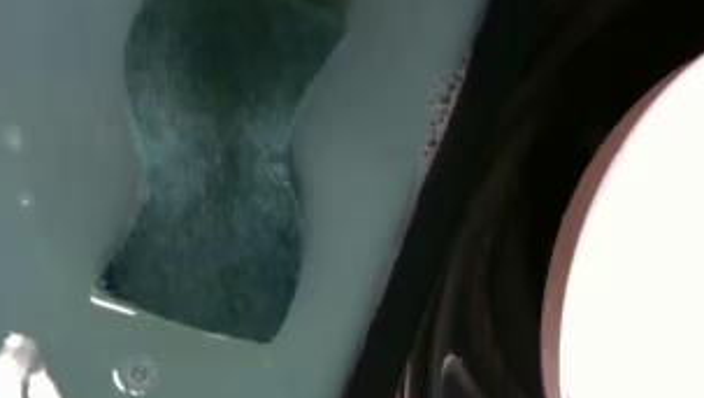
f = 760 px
<question>Which is nearer in depth, the point at (595, 373) or the sponge at (219, 150)?</question>
<answer>Looks like the sponge at (219, 150).</answer>
<question>From where this photo was taken, how far away is the point at (63, 173)?</question>
<answer>0.257 meters, roughly.</answer>
<question>Let me know the depth of the point at (598, 219).</question>
<answer>Looks like 0.293 meters.</answer>
<question>What's the z-distance of the point at (138, 77) from the camera?</question>
<answer>Close to 0.248 meters.</answer>
<question>Roughly how far is the point at (598, 219) from the sponge at (219, 150) in the actual scene?</question>
<answer>Roughly 0.143 meters.</answer>
<question>how about the point at (189, 15), is it farther than 0.5 meters from the camera
Write 1 for yes and 0 for no.</question>
<answer>0</answer>
